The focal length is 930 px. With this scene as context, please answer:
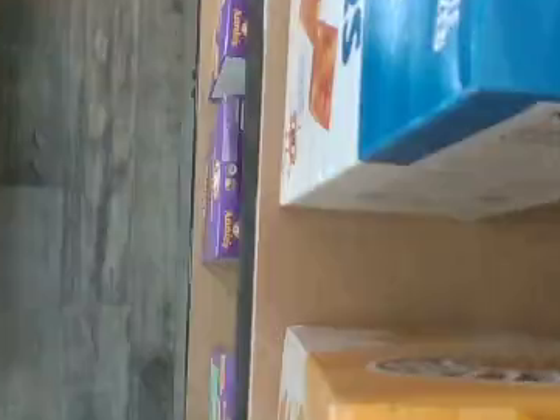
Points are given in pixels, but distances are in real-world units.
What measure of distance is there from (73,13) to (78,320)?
0.34 m

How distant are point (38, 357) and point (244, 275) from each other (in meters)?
0.71

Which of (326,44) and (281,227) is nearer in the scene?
(326,44)

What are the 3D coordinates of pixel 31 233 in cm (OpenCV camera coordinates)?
(-26.8, 2.6, 103.6)

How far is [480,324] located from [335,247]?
0.203 ft

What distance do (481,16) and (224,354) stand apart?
76.4 cm

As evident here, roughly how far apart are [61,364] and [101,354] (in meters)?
0.04

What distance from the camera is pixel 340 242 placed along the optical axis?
33.9cm

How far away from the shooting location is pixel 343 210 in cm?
33.0

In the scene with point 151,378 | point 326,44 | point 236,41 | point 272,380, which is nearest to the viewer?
point 326,44

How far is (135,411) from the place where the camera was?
103.4 cm

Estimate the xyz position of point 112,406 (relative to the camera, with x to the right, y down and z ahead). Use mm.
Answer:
(-183, 215, 1031)

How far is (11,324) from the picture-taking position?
102.5cm

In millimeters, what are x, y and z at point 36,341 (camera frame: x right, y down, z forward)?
(-262, 143, 1027)

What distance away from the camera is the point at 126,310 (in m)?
1.04

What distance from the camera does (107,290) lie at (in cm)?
104.2

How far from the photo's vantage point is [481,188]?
0.24 m

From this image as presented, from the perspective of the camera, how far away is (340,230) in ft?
1.11

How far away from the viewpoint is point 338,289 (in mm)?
338

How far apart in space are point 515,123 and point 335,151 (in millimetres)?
87

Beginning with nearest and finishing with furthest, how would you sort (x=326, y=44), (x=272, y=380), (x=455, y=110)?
(x=455, y=110), (x=326, y=44), (x=272, y=380)

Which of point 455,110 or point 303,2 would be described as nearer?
point 455,110
